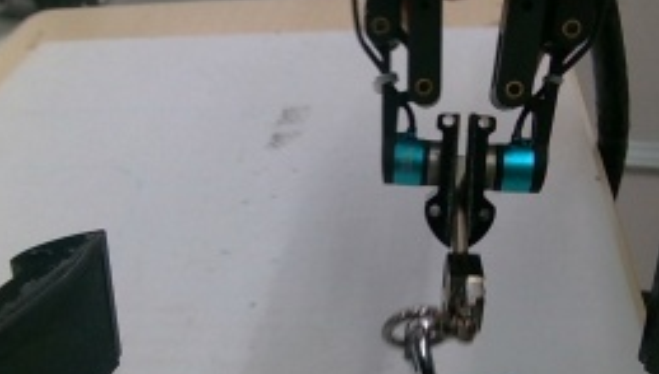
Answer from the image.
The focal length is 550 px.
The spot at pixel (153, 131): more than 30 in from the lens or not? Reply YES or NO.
NO

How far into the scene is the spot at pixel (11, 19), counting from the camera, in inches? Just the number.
85.8

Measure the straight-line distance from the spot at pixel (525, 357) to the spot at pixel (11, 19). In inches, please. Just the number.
96.4

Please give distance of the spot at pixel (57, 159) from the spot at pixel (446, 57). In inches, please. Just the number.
12.6

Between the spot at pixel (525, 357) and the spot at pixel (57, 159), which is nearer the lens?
spot at pixel (525, 357)

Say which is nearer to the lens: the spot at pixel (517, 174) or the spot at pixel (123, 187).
spot at pixel (517, 174)

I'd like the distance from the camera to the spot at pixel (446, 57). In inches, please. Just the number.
18.4

